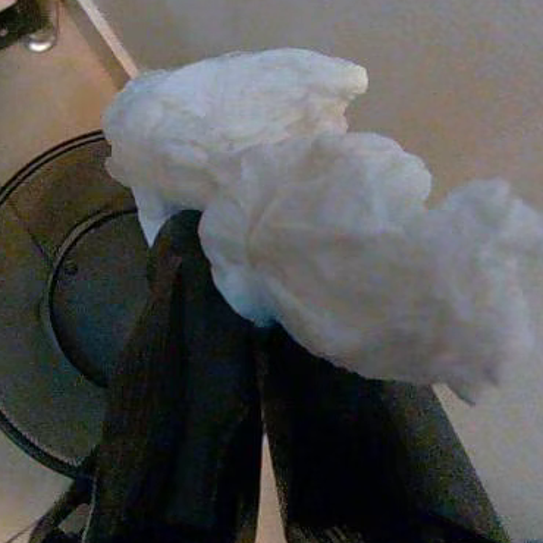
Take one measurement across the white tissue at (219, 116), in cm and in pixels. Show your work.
Physical size: about 3.7 cm
Opposite edges: (115, 177), (323, 56)
Size in the image = sqrt((323 - 115)^2 + (177 - 56)^2) = 241 px
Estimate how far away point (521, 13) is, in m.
0.181
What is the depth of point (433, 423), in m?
0.061
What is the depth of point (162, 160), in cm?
8.3
